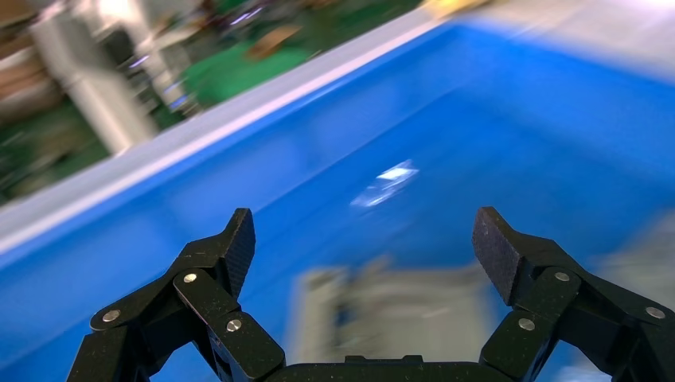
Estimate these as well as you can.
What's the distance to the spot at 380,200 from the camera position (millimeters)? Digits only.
313

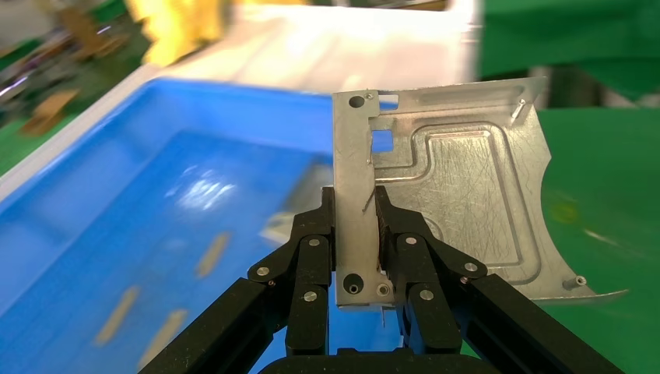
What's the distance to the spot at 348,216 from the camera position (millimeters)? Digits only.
156

